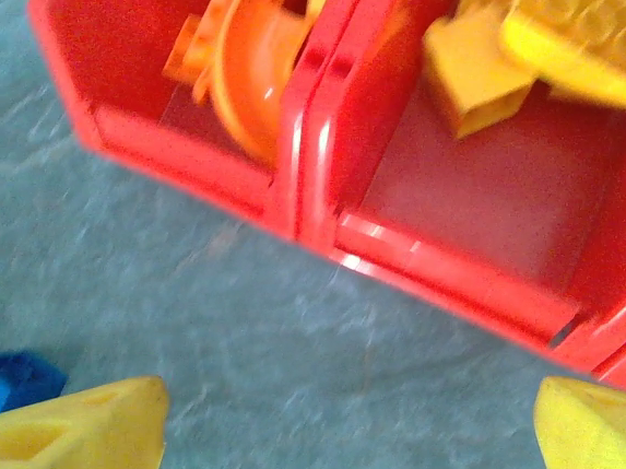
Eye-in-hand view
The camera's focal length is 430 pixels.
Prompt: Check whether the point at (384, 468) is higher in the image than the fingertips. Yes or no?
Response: No.

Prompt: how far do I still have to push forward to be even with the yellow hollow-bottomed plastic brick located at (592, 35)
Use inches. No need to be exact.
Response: Approx. 4 inches.

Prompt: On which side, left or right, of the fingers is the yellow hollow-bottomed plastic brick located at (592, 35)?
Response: Right for the yellow hollow-bottomed plastic brick located at (592, 35).

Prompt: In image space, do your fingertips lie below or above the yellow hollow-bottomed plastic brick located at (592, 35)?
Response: The fingertips appear below the yellow hollow-bottomed plastic brick located at (592, 35) in the image.

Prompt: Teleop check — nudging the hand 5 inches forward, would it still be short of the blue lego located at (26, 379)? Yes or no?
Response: no

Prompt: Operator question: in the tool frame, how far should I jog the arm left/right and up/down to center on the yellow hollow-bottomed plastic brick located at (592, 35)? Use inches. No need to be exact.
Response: The sideways and vertical offset from the gripper's axis to the yellow hollow-bottomed plastic brick located at (592, 35) is 3 inches to the right and 3 inches up.

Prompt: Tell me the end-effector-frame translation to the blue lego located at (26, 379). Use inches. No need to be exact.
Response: The fingertips will meet the blue lego located at (26, 379) after a gripper-frame move of 6 inches to the left, 3 inches down and 3 inches forward.

